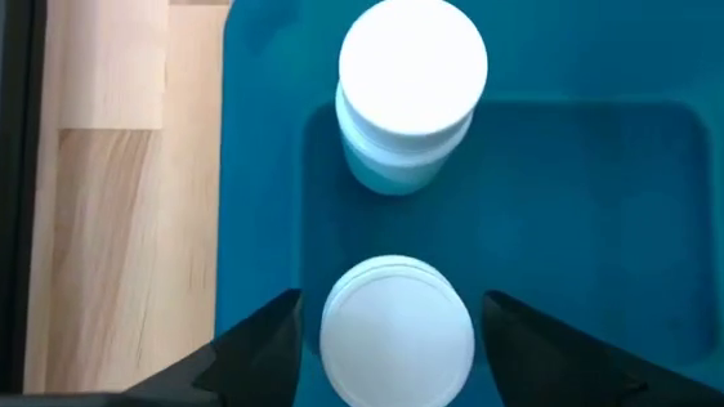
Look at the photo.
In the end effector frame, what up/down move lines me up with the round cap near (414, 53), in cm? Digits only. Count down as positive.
-6.2
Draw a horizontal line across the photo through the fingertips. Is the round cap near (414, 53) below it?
no
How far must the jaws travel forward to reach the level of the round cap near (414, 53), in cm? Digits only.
0.9
